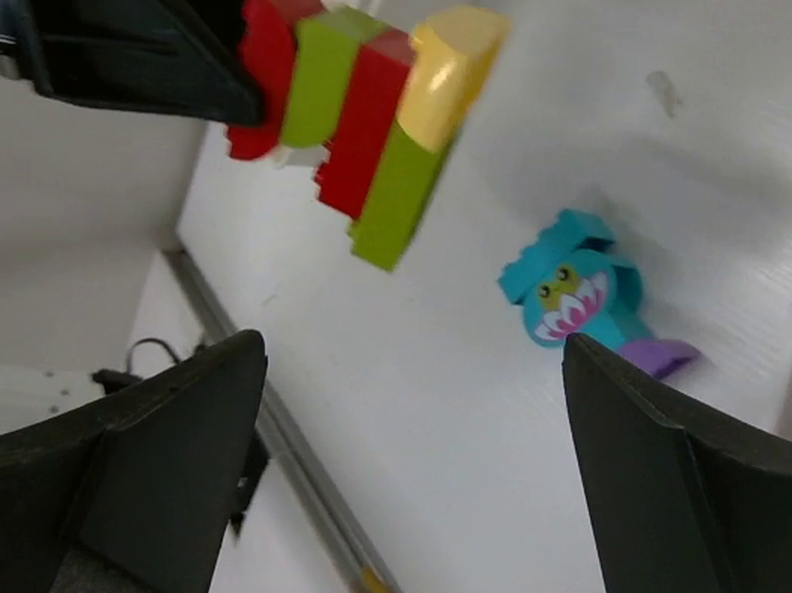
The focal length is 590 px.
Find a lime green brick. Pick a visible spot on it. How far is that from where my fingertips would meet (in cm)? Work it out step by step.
Where the fingertips would meet: at (411, 344), depth ≈ 14.9 cm
Lime green brick: at (333, 35), depth ≈ 18.9 cm
Ahead = object depth − fingertip depth = 18.9 − 14.9 = 4.0 cm
Right of the fingertips ≈ -2.7 cm
Down from the fingertips ≈ -9.4 cm
Distance = √(ahead² + right² + down²) = √(4.0² + (-2.7)² + (-9.4)²) = 10.6 cm
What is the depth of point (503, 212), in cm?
39.4
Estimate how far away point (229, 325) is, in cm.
66.3
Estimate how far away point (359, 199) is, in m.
0.219
